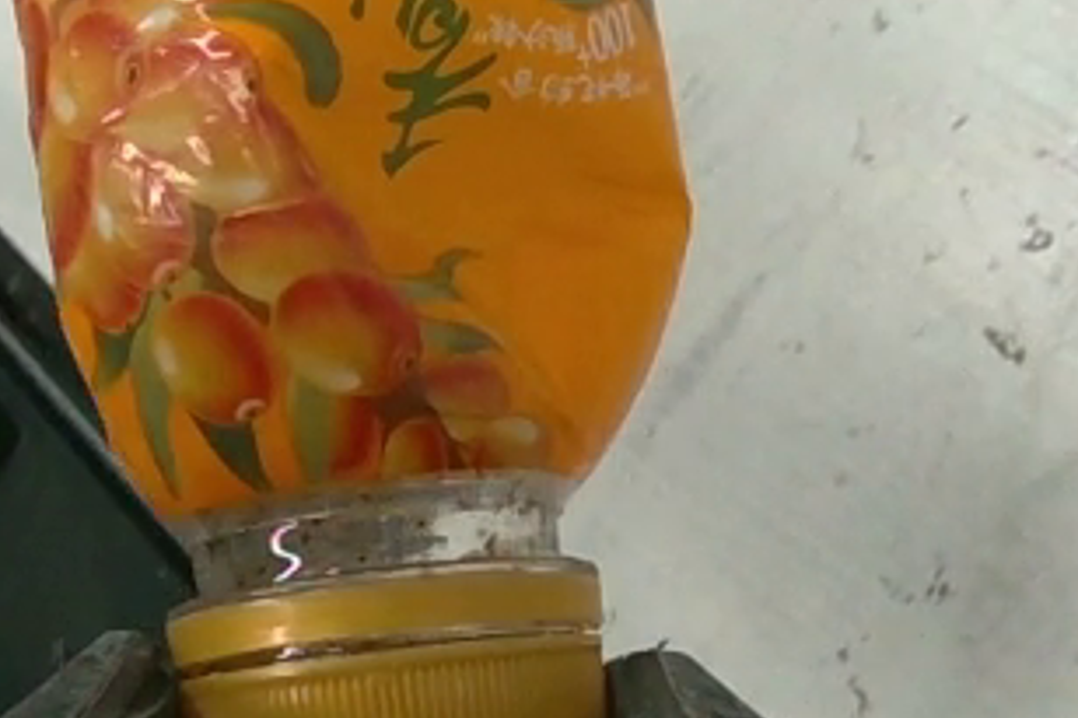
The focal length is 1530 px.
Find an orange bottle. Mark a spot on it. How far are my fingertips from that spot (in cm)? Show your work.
Where the fingertips would meet: at (392, 664), depth ≈ 14.9 cm
Orange bottle: at (365, 201), depth ≈ 12.1 cm
Ahead = object depth − fingertip depth = 12.1 − 14.9 = -2.8 cm
Right of the fingertips ≈ -0.2 cm
Down from the fingertips ≈ -4.0 cm
Distance = √(ahead² + right² + down²) = √((-2.8)² + (-0.2)² + (-4.0)²) = 4.9 cm
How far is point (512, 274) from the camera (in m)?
0.126
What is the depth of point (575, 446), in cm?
13.4
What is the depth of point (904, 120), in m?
0.344
